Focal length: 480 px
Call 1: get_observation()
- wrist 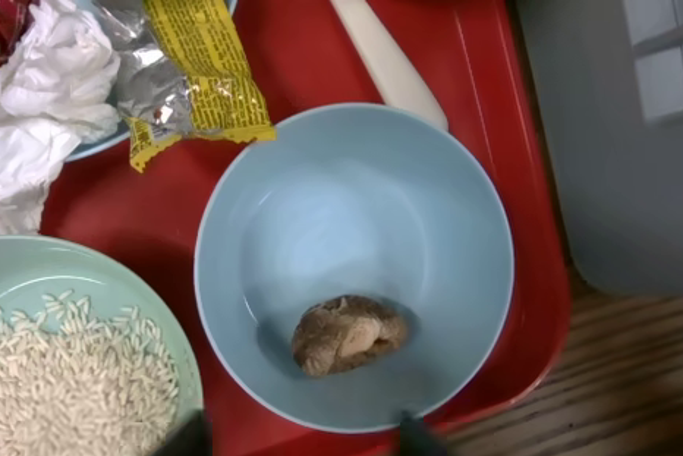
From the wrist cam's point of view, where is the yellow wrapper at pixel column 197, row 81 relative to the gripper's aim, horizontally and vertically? Left: 3.5 cm / up: 5.8 cm
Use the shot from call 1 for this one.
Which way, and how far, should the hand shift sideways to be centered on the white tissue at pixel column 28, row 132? Left: 9.7 cm
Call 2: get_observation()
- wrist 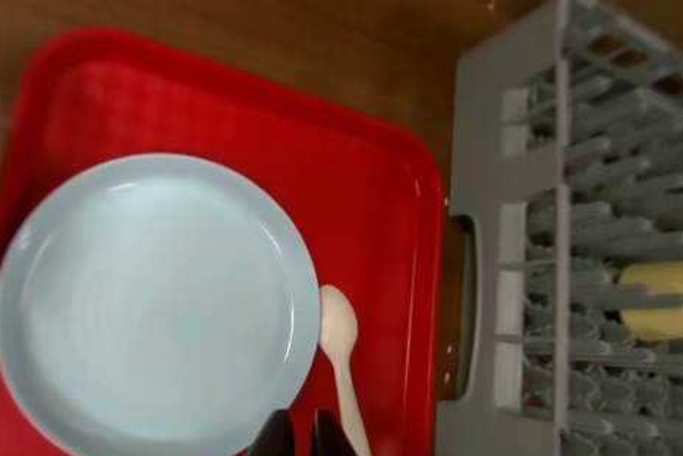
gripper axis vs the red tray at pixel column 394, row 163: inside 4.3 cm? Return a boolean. False
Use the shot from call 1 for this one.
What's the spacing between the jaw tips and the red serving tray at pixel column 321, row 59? 17.4 cm
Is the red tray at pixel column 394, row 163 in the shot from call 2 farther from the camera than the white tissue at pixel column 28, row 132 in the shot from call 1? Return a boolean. True
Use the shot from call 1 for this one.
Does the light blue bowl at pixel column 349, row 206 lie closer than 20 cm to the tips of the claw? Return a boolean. True
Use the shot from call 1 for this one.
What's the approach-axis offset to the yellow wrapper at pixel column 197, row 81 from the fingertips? 9.5 cm
